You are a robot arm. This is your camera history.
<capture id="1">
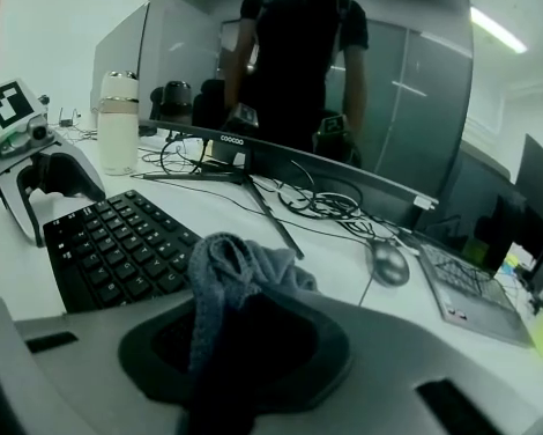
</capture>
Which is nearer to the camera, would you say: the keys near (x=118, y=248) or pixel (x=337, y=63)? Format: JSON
{"value": "keys near (x=118, y=248)"}
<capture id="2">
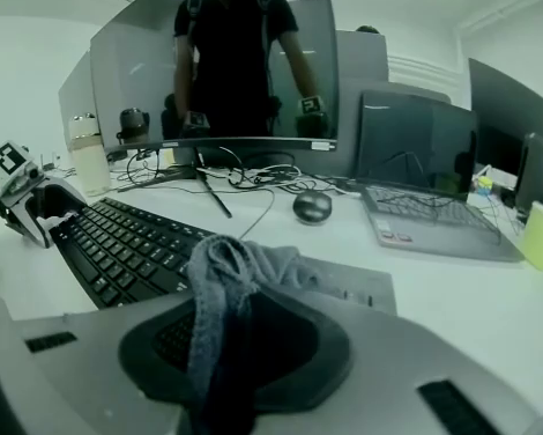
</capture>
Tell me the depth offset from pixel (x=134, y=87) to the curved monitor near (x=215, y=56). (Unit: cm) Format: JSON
{"value_cm": -4.9}
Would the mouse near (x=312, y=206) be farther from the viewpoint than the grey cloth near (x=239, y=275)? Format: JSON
{"value": true}
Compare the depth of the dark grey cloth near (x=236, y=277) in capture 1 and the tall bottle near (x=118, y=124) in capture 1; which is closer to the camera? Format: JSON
{"value": "dark grey cloth"}
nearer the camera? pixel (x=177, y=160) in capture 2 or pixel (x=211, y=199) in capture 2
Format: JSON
{"value": "pixel (x=211, y=199) in capture 2"}
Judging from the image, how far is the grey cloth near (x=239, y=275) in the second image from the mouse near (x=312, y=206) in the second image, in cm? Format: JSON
{"value_cm": 17.4}
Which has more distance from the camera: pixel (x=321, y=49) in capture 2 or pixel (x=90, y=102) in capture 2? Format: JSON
{"value": "pixel (x=90, y=102) in capture 2"}
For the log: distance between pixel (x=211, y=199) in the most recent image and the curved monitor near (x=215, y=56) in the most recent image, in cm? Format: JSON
{"value_cm": 24.6}
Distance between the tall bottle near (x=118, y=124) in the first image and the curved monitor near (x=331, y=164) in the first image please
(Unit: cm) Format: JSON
{"value_cm": 36.3}
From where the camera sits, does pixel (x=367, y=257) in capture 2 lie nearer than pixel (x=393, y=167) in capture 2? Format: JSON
{"value": true}
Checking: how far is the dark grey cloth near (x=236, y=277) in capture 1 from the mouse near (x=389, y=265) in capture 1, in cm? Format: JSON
{"value_cm": 20.4}
